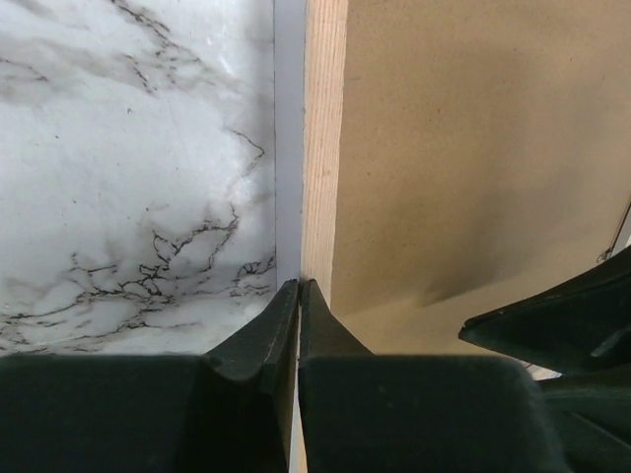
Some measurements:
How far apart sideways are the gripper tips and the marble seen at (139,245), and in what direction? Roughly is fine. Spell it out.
left fifty-four millimetres
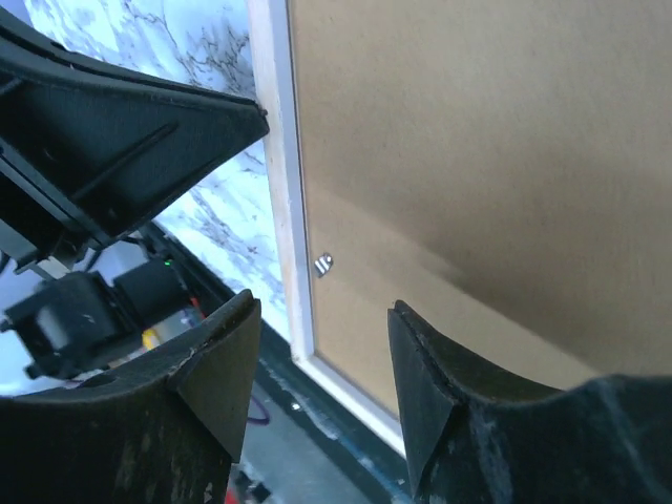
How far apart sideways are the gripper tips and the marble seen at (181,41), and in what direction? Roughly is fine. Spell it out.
left eighty-four millimetres
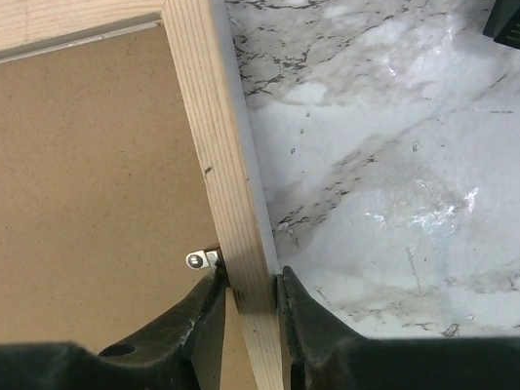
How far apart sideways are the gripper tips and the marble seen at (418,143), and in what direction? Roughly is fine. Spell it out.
right fifty-seven millimetres
